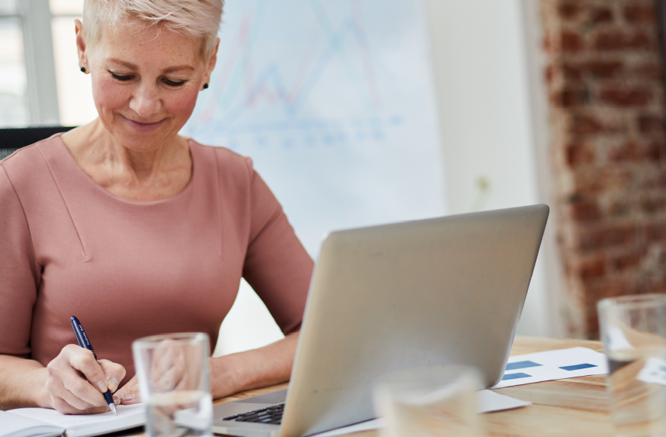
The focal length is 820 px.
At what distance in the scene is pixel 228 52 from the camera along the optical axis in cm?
231

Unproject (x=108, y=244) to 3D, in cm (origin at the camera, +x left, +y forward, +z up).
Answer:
(36, 133, -4)

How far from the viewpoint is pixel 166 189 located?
56.5 inches

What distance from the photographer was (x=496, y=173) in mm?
2729

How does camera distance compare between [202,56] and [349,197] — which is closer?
[202,56]

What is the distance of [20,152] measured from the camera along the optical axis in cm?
138

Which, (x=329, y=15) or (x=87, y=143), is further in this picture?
(x=329, y=15)

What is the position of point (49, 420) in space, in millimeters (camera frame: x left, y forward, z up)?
(336, 980, -240)

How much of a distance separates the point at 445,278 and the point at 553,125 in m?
1.89

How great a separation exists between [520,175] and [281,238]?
1.38 metres

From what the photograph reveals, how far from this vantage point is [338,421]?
874mm

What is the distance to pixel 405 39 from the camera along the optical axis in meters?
2.62

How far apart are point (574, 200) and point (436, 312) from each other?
186 cm

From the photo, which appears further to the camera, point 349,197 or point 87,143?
point 349,197

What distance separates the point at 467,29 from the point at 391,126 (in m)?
0.48

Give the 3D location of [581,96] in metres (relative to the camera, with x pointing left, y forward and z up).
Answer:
(-0.81, 2.64, 0.40)

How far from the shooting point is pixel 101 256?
132cm

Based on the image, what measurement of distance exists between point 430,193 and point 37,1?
128cm

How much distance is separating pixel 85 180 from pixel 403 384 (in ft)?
3.18

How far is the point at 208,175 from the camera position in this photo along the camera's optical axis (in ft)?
4.86

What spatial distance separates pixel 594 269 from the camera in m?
2.64
